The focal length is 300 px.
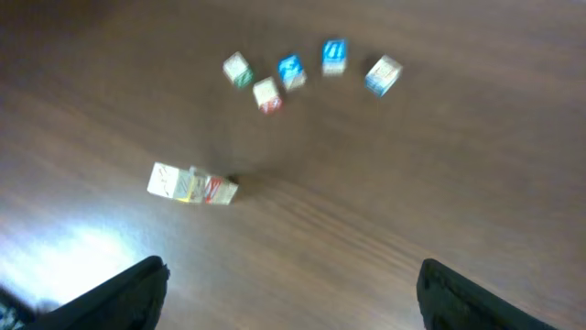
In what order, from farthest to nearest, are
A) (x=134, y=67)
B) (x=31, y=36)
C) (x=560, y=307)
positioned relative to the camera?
(x=31, y=36) > (x=134, y=67) > (x=560, y=307)

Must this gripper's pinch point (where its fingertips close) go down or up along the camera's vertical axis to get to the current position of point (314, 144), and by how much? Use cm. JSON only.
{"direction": "up", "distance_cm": 6.3}

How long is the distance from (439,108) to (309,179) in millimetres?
204

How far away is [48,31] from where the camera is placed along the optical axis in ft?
1.924

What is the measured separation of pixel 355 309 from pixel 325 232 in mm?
104

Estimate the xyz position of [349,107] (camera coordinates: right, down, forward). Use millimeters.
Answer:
(86, -82, 432)

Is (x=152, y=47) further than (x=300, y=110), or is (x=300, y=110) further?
(x=152, y=47)

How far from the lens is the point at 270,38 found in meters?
0.480

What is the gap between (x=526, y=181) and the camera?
369 mm

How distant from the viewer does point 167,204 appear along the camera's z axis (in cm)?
46.2

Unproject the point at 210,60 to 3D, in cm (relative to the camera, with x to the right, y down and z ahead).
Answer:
(-13.4, -17.4, 49.7)

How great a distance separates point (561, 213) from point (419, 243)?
0.169 meters

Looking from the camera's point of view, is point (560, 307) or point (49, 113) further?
point (49, 113)

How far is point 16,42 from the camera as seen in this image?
0.598 metres

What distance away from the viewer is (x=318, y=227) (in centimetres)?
41.0

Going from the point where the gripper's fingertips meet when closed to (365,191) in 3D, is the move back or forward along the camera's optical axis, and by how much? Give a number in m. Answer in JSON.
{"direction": "forward", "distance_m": 0.311}

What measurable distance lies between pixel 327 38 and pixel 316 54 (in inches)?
1.24

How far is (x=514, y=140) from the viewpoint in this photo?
1.248 ft

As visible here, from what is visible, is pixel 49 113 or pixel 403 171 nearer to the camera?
pixel 403 171

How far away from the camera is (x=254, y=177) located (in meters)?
0.442

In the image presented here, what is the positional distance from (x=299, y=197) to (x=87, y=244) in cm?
35.7

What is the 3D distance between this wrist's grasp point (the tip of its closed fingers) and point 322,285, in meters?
0.328

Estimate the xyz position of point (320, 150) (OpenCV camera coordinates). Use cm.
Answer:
(4.3, -1.9, 42.9)

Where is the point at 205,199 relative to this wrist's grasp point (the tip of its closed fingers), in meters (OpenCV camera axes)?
(-0.102, 0.008, 0.263)

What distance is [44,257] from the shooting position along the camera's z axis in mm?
489

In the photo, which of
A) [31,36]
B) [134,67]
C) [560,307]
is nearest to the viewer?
[560,307]

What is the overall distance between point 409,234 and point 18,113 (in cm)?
72.1
